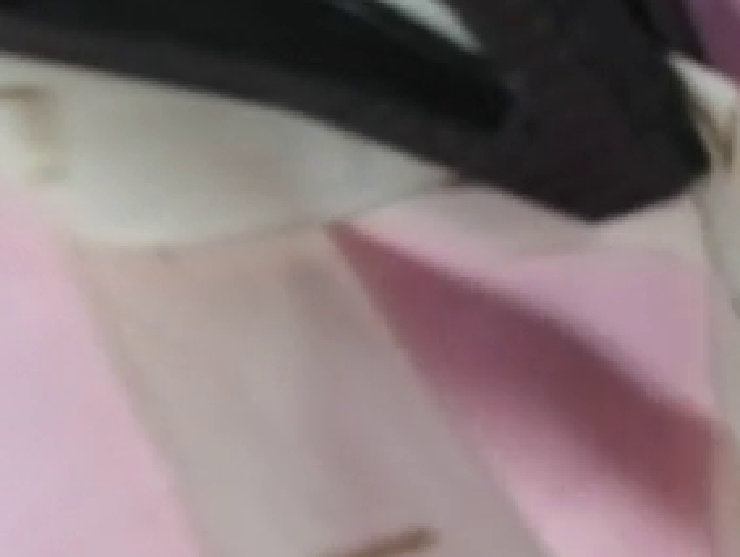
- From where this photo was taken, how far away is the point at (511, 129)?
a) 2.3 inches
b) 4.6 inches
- b
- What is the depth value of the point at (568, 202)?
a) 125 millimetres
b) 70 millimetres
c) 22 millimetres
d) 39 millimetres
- a
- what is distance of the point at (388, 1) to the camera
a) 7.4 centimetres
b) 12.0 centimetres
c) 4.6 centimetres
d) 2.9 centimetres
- b
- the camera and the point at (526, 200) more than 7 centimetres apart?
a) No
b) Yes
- b
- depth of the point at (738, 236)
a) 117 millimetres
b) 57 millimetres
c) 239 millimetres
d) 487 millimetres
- a
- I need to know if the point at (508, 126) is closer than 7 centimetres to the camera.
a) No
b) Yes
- a
